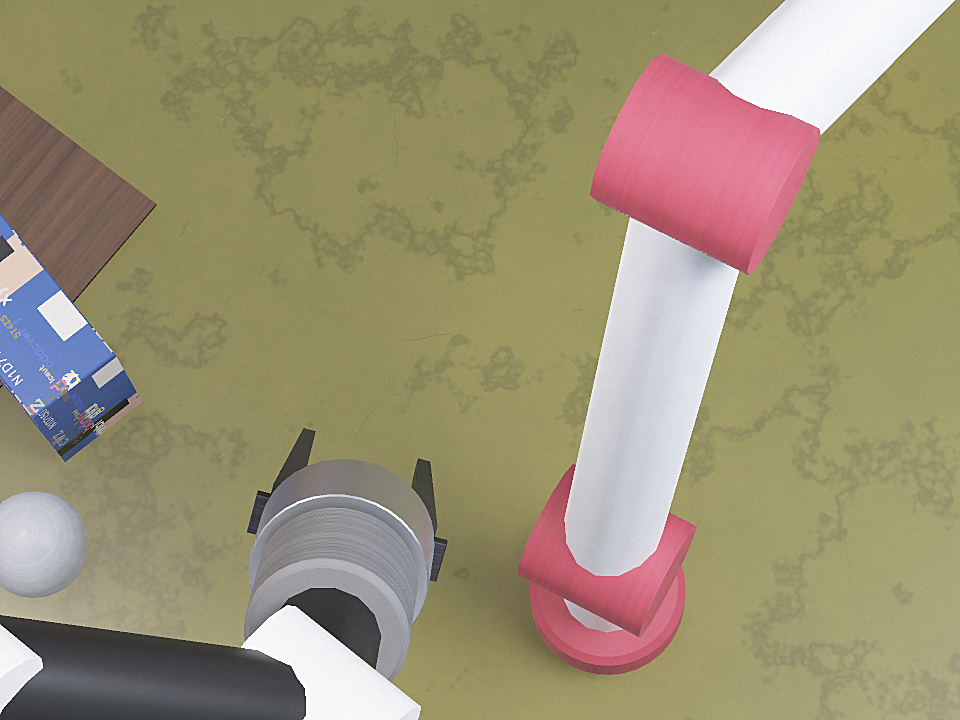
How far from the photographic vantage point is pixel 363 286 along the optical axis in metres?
1.609

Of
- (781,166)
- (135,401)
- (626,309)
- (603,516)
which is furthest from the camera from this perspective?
(135,401)

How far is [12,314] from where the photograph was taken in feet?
4.960

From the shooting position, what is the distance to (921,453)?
156.9cm

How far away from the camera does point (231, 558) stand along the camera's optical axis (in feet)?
5.148

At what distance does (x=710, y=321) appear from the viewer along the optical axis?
3.891 ft

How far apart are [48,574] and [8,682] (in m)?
0.472

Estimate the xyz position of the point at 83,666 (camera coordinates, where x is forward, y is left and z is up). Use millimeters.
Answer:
(1093, 149, -115)

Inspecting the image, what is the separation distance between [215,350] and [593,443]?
0.359m

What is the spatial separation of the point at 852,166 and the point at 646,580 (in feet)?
1.082

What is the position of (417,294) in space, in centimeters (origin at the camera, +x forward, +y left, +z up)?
(160.7, 3.5, 3.6)

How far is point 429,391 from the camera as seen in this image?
159.1 cm

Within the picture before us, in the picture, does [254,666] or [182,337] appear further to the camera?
[182,337]

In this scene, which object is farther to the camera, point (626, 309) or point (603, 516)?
point (603, 516)

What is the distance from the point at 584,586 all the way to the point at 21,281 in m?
0.344

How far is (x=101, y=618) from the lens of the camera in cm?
156.3

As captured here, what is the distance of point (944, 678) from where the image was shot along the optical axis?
5.032 ft

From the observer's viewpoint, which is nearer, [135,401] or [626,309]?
[626,309]

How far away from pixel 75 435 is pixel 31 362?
7.1 centimetres

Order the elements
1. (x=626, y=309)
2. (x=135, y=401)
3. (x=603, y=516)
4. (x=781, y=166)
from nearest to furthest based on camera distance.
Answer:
(x=781, y=166), (x=626, y=309), (x=603, y=516), (x=135, y=401)

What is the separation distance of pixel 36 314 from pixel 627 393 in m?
0.400

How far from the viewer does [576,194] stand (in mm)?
1619

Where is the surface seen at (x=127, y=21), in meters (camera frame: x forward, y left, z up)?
(1.660, 0.202, 0.194)
